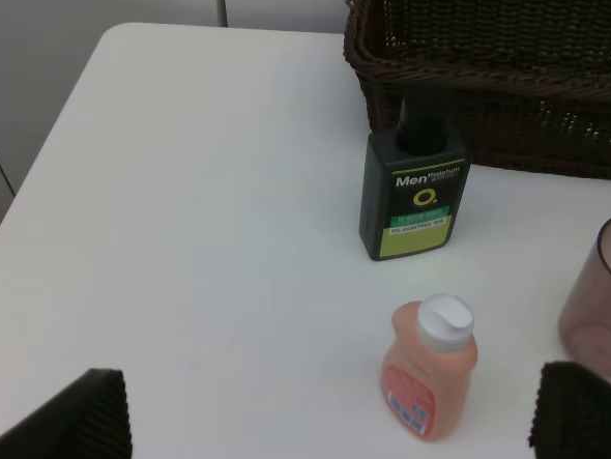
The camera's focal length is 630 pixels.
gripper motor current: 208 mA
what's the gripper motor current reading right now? the gripper motor current is 208 mA.
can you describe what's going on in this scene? a white table has a few items sitting on its right side, including a black bottle with a green label, a small pink bottle with a white cap and a pinkish cup-like object that's partly out of view. a dark woven basket sits at the back, and the left side of the table is empty. two dark gripper fingers poke in at the bottom corners.
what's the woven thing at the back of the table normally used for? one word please storage
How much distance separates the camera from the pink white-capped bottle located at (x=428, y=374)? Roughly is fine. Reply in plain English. From the look of it, the pink white-capped bottle located at (x=428, y=374) is 15 inches from the camera.
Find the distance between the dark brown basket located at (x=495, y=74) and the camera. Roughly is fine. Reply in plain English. The z-distance from the camera to the dark brown basket located at (x=495, y=74) is 20 inches.
